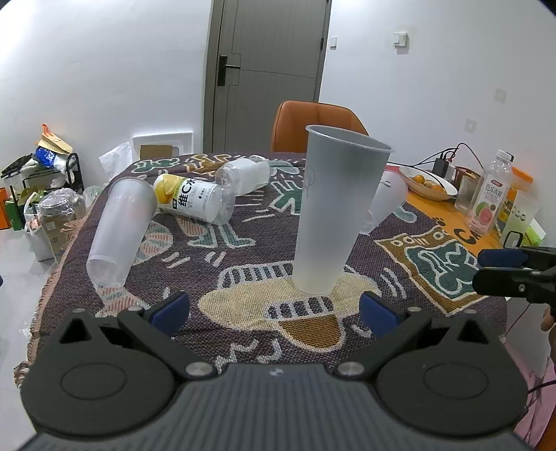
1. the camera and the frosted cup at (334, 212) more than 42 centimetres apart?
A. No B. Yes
A
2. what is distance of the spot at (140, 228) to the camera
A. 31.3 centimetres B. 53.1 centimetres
A
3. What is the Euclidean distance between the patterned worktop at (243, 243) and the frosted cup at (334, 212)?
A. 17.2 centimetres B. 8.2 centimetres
A
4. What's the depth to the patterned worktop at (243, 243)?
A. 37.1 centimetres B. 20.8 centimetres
A
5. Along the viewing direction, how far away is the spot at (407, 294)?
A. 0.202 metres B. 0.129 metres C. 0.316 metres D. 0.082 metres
C
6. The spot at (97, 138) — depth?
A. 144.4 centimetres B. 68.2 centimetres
A
